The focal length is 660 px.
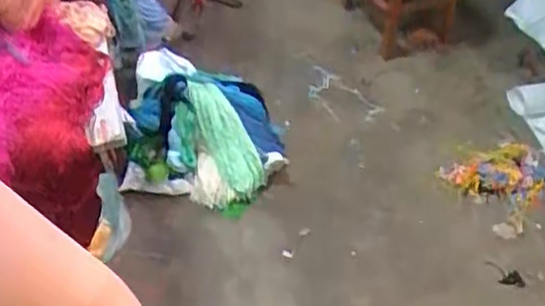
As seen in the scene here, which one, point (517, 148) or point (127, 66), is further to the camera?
point (127, 66)

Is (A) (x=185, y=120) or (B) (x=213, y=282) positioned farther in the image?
(A) (x=185, y=120)

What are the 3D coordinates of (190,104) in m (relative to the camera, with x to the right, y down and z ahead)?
(-0.227, -0.133, 1.834)

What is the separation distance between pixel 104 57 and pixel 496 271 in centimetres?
103.9

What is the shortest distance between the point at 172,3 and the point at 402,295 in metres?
1.51

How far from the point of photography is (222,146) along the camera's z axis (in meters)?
1.80

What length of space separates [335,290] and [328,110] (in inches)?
25.53

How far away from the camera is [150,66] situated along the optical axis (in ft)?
6.68

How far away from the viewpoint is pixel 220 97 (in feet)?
6.04

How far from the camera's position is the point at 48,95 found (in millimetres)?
1179

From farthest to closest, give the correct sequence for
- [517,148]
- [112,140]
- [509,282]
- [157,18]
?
1. [157,18]
2. [517,148]
3. [509,282]
4. [112,140]

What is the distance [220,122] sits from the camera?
6.028 ft

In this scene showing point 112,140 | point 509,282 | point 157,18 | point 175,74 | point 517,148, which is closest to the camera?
point 112,140

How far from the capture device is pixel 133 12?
6.662ft

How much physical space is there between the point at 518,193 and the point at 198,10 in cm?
139.4

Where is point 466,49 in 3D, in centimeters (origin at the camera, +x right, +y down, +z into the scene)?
(72.1, -38.3, 242.2)

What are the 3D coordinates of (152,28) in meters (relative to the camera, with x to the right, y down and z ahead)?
(-0.397, -0.414, 2.195)

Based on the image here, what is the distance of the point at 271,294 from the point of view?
1.55m

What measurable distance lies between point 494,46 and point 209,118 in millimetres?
1095

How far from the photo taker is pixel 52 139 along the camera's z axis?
116.7 centimetres

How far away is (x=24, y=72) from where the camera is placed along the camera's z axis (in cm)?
119.5

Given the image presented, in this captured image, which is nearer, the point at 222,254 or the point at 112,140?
the point at 112,140

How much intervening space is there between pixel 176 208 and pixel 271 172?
0.891 feet
